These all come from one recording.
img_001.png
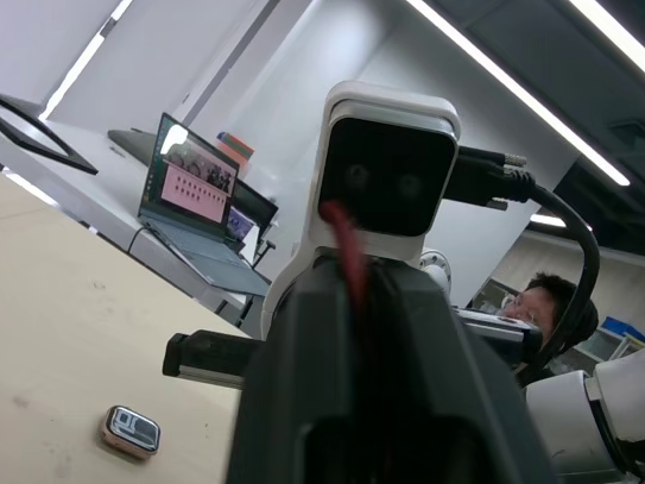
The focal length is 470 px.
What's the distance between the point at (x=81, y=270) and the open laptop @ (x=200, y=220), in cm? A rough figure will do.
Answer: 60 cm
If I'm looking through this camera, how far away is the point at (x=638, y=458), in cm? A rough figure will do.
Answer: 27 cm
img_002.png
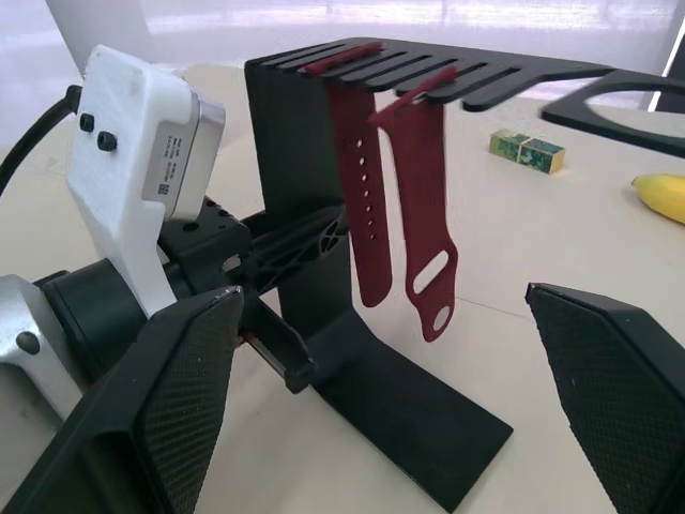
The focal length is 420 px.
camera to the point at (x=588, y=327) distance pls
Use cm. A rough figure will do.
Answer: 8 cm
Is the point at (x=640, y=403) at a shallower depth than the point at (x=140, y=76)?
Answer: yes
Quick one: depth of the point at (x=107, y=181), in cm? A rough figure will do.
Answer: 12 cm
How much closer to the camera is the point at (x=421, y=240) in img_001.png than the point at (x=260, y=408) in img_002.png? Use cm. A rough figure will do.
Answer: 7 cm
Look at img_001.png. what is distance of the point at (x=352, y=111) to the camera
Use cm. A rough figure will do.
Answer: 14 cm
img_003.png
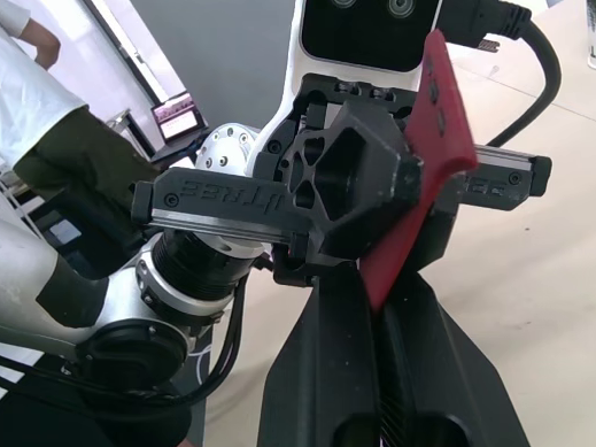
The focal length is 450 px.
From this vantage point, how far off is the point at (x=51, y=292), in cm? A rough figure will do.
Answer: 27 cm
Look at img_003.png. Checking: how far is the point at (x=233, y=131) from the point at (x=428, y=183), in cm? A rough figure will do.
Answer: 19 cm
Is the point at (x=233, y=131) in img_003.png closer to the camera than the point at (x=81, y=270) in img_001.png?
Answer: yes
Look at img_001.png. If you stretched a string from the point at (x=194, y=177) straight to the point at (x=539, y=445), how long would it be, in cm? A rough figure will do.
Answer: 111 cm
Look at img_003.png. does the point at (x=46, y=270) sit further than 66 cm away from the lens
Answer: no
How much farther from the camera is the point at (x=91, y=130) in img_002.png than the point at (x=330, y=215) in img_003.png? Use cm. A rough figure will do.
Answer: 4 cm
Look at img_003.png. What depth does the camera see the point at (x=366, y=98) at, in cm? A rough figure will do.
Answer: 13 cm
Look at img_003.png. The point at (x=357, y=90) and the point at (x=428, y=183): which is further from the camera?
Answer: the point at (x=357, y=90)
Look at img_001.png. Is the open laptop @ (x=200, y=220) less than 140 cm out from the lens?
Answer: yes
